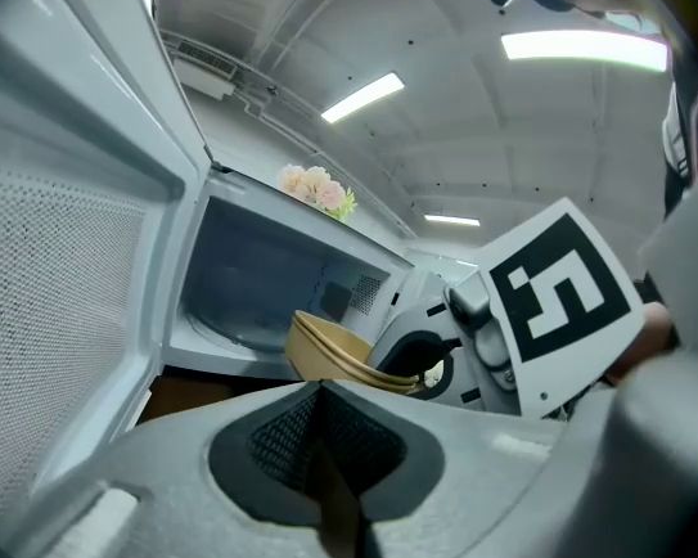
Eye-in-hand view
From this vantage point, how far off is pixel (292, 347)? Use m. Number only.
0.208
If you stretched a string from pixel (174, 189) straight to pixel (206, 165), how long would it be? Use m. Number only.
0.043
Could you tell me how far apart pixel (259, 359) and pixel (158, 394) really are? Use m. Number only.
0.132
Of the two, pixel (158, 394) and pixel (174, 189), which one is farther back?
pixel (158, 394)
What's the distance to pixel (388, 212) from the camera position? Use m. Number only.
4.333
